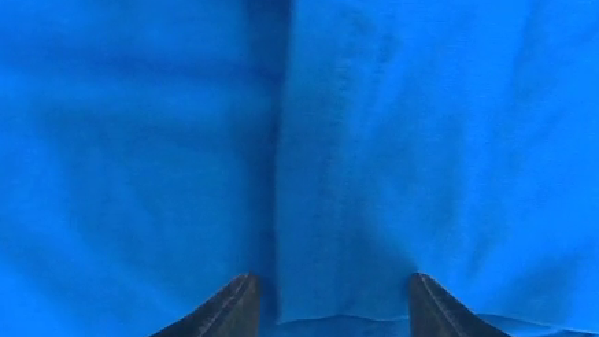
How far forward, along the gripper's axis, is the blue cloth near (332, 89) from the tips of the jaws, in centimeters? Still 1.5cm.
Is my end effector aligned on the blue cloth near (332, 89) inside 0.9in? No.
